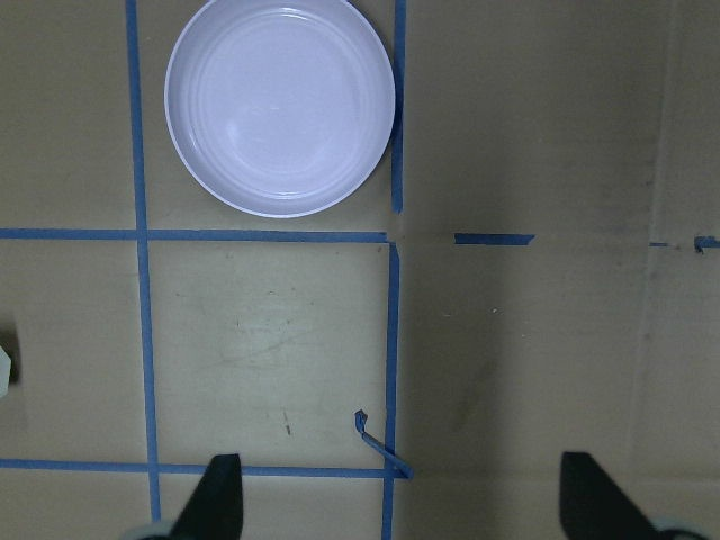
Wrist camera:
The spot at x=684, y=312 sits 0.50m from the camera.
The distance from the camera to the spot at x=208, y=73 is 0.46m.
The spot at x=32, y=254 appears at a camera distance of 0.50m.
The distance of the spot at x=684, y=312 from the spot at x=32, y=254 is about 0.63m.
